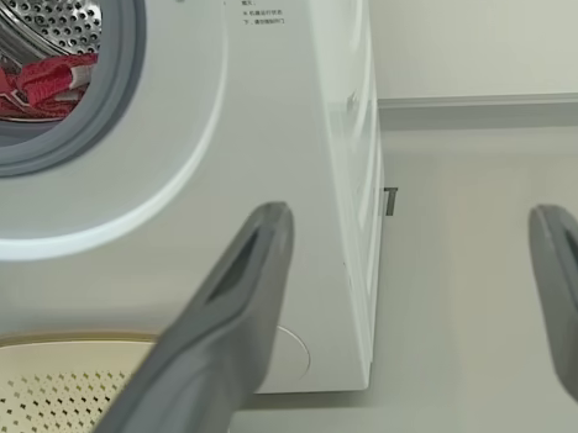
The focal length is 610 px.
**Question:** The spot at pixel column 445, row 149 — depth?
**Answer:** 45.2 inches.

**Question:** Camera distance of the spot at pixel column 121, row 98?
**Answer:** 19.5 inches.

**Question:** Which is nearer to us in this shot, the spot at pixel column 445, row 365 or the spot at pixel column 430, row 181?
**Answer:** The spot at pixel column 445, row 365.

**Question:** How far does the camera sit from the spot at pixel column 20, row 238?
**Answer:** 23.2 inches.

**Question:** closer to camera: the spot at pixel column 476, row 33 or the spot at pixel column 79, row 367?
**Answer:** The spot at pixel column 79, row 367.

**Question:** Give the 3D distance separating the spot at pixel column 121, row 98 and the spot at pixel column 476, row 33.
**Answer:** 30.6 inches.

